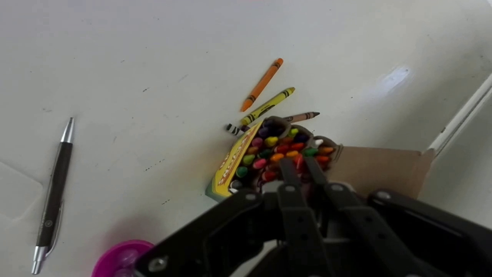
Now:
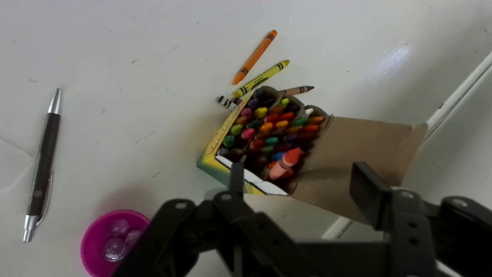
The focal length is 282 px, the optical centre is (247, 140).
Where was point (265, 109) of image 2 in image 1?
[275, 138]
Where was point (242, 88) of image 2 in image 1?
[249, 116]
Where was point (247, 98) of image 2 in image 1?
[256, 126]
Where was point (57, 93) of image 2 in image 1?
[70, 122]
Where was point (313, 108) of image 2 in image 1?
[322, 139]
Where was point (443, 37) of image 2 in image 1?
[441, 63]
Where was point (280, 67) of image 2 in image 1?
[286, 94]
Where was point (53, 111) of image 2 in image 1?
[65, 140]
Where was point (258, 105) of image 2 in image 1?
[268, 134]
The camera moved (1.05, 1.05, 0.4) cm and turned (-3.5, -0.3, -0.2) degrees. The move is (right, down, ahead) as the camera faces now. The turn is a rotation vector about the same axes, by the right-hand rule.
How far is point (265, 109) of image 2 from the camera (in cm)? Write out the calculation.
Same point in image 1: (275, 138)
Lens distortion: small
With the camera's turn undone = (275, 138) rotated by (3.5, 0.3, 0.2) degrees = (277, 121)
Shift in x = 277 − 265 = 12 px
Pixels from centre = 277 − 247 = 30 px
Depth = (focal length × move right − pixels from centre × move ahead) ÷ shift = (282 × 1.05 − 30 × 0.4) ÷ 12 = (296.1 − 12) ÷ 12 = 284.1 ÷ 12 = 23.7 cm
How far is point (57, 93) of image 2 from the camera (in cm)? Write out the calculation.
Same point in image 1: (70, 122)
Lens distortion: small
With the camera's turn undone = (70, 122) rotated by (3.5, 0.3, 0.2) degrees = (71, 104)
Shift in x = 71 − 57 = 14 px
Pixels from centre = 71 − 247 = -176 px
Depth = (focal length × move right − pixels from centre × move ahead) ÷ shift = (282 × 1.05 − (-176) × 0.4) ÷ 14 = (296.1 − (-70.4)) ÷ 14 = 366.5 ÷ 14 = 26.2 cm
